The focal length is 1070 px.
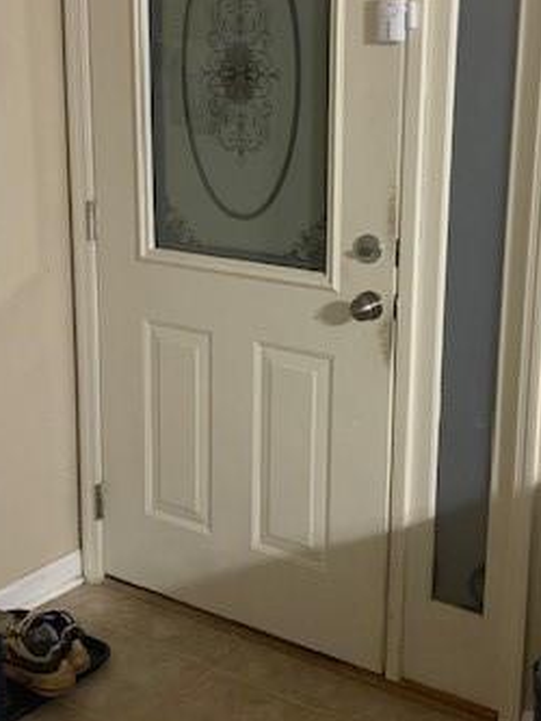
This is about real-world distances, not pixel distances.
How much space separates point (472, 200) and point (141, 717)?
1.37 meters

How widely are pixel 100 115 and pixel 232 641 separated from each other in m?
1.38

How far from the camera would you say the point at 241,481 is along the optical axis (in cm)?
271

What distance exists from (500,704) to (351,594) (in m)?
0.42

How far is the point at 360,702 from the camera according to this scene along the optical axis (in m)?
2.53

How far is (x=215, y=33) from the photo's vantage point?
248 cm

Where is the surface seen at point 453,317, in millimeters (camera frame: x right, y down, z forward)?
(394, -94, 2286)

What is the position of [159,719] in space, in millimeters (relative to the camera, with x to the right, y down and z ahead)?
(-248, 805, 2478)

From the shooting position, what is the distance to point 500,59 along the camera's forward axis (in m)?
2.09

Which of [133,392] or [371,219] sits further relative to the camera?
[133,392]

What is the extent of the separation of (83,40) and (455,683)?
1788 mm

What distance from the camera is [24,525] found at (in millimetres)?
2875

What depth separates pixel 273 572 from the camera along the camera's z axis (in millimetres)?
2715

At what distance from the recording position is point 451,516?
7.93ft

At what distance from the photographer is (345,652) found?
2.64 m

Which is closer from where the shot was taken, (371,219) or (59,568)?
(371,219)

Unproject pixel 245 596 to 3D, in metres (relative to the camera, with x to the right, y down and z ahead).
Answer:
(-0.06, 0.60, 2.79)

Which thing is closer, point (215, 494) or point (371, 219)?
point (371, 219)

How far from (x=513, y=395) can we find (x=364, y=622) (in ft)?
2.35

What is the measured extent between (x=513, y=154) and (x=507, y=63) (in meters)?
0.18

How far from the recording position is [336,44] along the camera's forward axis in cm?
227
